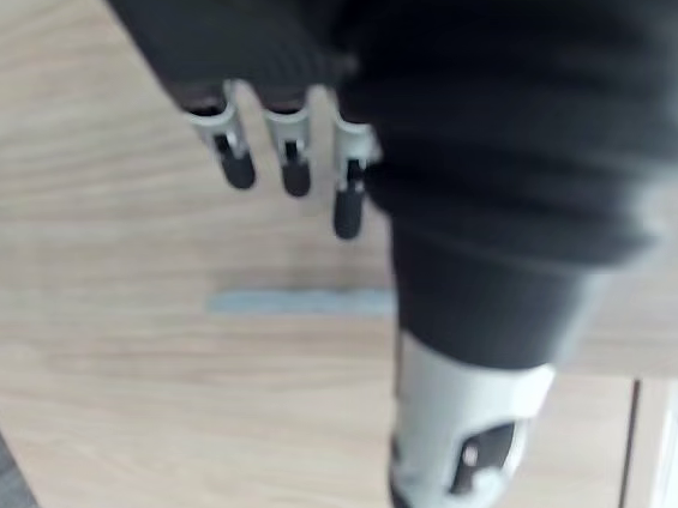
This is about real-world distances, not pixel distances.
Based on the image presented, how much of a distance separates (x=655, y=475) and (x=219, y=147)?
0.366 metres

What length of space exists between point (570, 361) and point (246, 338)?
24.3 cm

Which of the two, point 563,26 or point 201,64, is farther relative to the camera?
point 201,64

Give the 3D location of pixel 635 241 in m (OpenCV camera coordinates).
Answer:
(0.041, -0.002, 0.049)

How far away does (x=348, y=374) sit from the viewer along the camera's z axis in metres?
0.287

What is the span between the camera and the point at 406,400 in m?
0.084

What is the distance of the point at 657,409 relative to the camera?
242 millimetres

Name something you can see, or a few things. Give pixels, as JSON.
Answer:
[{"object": "handle", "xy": [300, 302]}]

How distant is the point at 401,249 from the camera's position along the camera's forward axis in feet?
0.217

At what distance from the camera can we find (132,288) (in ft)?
1.097

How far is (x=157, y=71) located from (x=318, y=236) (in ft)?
0.635

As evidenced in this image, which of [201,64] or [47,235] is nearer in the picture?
[201,64]

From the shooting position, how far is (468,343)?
0.209 ft

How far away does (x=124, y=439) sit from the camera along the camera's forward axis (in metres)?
0.410

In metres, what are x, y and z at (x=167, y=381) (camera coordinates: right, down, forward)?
(-0.168, 0.125, 0.356)

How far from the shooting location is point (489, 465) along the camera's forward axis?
95 mm

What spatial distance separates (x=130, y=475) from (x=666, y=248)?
55.8cm

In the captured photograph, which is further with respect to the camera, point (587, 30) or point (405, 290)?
point (405, 290)
